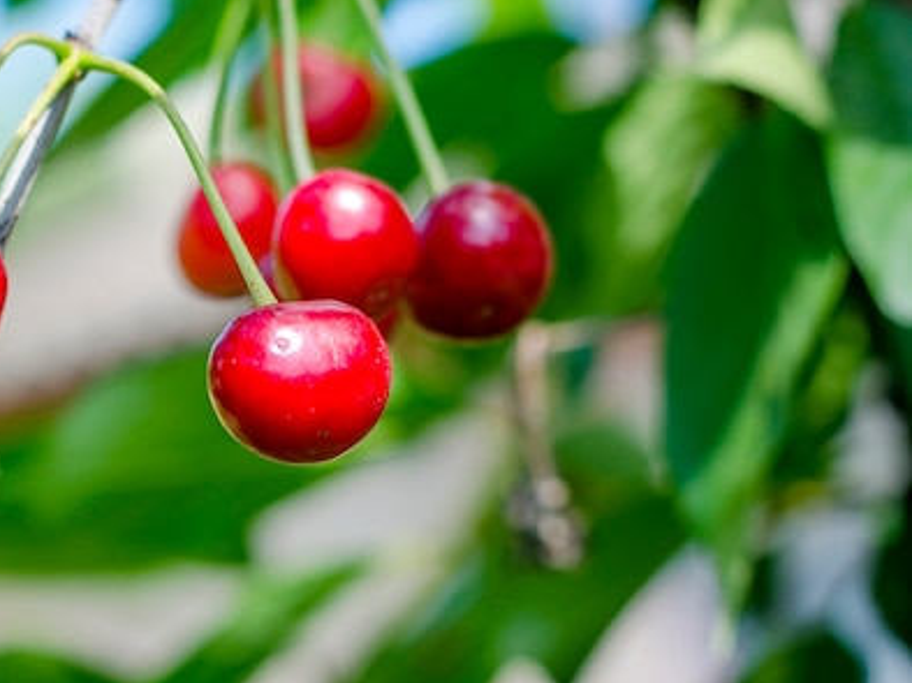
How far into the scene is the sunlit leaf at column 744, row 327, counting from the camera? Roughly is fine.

15 inches

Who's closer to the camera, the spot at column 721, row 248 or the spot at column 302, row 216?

the spot at column 302, row 216

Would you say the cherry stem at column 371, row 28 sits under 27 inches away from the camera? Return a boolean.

true

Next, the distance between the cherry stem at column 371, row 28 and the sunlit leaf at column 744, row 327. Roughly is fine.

4 inches

